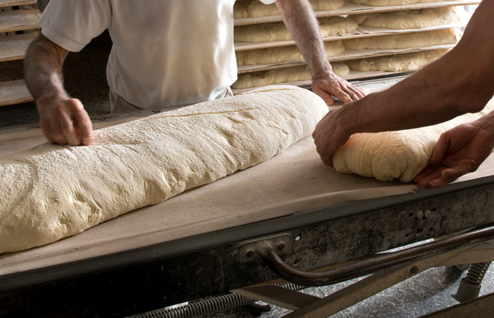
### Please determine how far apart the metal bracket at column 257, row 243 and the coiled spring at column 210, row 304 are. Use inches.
~22.7 inches

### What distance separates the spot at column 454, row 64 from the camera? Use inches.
~39.7 inches

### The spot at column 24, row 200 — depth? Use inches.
~39.3 inches

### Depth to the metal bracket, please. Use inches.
~38.8 inches

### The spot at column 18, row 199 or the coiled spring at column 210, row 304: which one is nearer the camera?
the spot at column 18, row 199

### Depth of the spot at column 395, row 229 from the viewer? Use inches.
~42.4 inches

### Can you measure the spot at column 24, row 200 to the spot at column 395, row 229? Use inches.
~29.3 inches

